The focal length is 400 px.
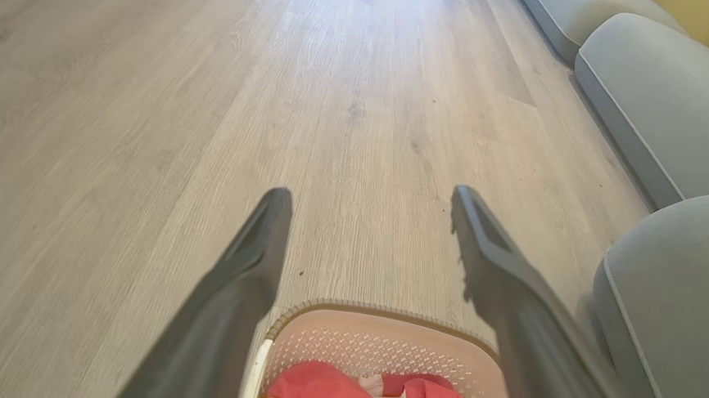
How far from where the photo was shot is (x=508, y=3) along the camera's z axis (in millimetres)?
2186

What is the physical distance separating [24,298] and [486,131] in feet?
3.44

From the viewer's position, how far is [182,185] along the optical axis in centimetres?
68.7

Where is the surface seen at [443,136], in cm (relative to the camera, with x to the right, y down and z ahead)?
(23.4, -16.7, 103.9)

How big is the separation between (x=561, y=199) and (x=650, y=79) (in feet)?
2.08

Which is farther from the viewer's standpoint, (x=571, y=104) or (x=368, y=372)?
(x=571, y=104)

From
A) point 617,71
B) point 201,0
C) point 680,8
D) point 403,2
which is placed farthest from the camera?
point 680,8

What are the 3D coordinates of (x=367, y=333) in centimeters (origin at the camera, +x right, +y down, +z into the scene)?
(1.6, 16.1, 50.6)

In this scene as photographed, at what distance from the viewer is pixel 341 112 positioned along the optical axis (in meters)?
0.96

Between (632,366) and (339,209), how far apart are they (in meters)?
0.55

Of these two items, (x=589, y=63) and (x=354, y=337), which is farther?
(x=589, y=63)

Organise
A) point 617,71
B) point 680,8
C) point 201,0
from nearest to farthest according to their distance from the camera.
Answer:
point 201,0
point 617,71
point 680,8

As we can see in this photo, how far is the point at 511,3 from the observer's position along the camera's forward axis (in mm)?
2211

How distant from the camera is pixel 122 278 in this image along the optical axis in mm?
567

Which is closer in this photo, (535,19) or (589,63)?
(589,63)

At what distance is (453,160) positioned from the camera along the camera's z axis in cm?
98.6

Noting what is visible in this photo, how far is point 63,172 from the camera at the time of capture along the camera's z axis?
0.63m

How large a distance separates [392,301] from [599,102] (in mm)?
1293

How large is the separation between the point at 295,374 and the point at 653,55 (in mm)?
1485

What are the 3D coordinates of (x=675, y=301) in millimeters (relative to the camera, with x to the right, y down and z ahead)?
(478, 156, 575)

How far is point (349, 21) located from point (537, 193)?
0.82 m

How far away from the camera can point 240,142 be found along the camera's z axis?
2.585ft

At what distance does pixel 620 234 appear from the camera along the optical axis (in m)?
1.01
